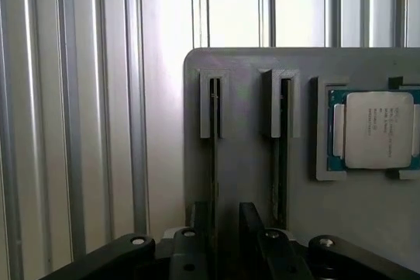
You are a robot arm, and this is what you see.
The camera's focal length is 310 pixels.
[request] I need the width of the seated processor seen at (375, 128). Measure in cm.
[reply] Somewhere near 4.9 cm.
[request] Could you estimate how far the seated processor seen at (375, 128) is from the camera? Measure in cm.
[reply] Roughly 16.6 cm from the viewpoint.
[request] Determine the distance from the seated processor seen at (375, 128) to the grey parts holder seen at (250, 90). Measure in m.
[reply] Approximately 0.071 m.
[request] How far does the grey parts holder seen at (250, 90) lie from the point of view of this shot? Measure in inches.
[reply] About 7.0 in.
